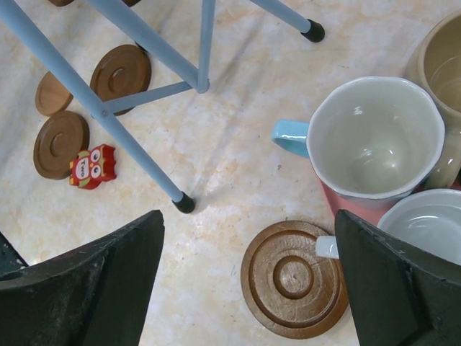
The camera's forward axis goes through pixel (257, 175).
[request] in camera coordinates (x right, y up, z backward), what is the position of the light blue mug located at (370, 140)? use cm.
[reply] 10.4, 3.2, -28.7
